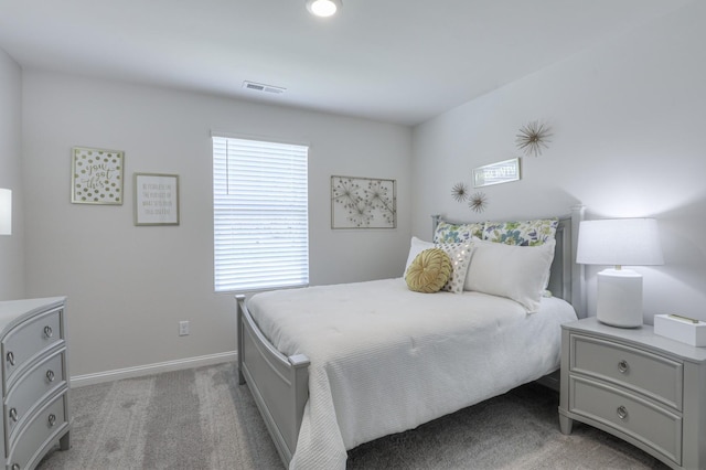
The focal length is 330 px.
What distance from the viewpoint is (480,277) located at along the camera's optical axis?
234 centimetres

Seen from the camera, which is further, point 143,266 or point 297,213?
point 297,213

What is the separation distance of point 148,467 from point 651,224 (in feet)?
9.67

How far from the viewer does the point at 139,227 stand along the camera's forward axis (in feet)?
9.07

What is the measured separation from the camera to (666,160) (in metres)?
1.94

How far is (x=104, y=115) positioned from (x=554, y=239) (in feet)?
11.6

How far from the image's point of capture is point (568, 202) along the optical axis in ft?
8.00

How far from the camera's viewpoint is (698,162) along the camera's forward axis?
1815 mm

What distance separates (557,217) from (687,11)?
4.30 feet

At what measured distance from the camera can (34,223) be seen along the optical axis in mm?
2467

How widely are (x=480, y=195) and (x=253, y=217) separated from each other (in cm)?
218

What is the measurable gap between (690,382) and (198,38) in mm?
3181

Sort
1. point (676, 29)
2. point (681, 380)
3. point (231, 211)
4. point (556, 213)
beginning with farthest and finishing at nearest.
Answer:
1. point (231, 211)
2. point (556, 213)
3. point (676, 29)
4. point (681, 380)

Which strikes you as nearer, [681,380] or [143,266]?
[681,380]

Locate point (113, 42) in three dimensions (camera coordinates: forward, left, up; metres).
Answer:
(2.13, 1.54, 1.24)

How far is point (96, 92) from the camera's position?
8.59 feet

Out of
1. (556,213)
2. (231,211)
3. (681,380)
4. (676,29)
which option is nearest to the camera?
(681,380)

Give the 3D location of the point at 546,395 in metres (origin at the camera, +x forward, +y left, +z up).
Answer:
(2.38, -1.39, -1.16)

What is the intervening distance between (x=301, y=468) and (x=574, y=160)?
8.37 feet

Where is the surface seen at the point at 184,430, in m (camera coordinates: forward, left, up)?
(1.99, 1.01, -1.17)

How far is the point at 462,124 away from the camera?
10.8 feet

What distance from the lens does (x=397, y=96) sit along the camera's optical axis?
120 inches
